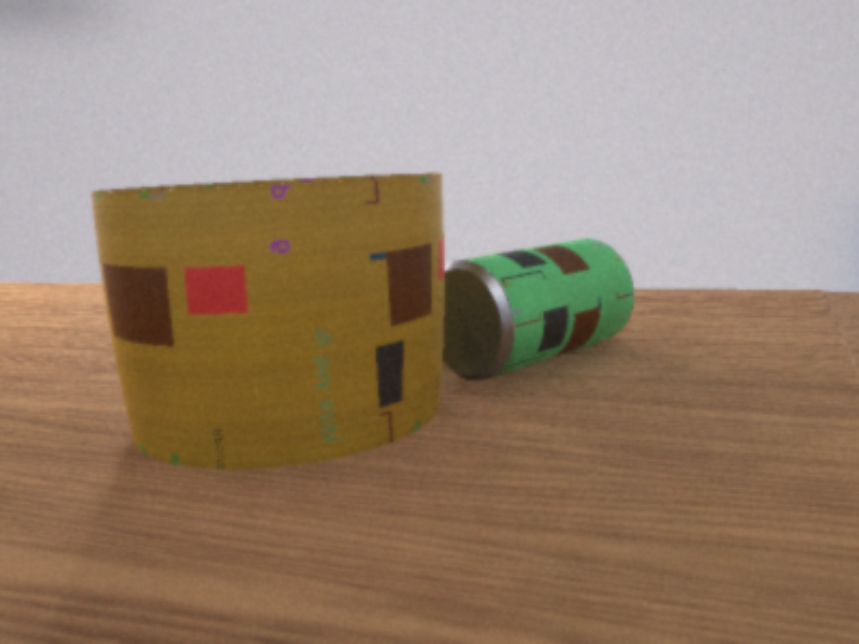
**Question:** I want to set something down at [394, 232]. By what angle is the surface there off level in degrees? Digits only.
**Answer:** 89

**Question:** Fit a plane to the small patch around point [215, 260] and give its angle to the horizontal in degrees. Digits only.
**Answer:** 89

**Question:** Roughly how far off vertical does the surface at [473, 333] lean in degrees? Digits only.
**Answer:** 0

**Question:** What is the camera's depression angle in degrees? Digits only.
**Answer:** 11

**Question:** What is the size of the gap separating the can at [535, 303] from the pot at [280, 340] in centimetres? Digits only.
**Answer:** 1.2

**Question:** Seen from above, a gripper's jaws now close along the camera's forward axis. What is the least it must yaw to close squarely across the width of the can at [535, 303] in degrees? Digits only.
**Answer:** 43

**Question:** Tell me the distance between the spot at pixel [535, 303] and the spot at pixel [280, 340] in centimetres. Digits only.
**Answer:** 15.7

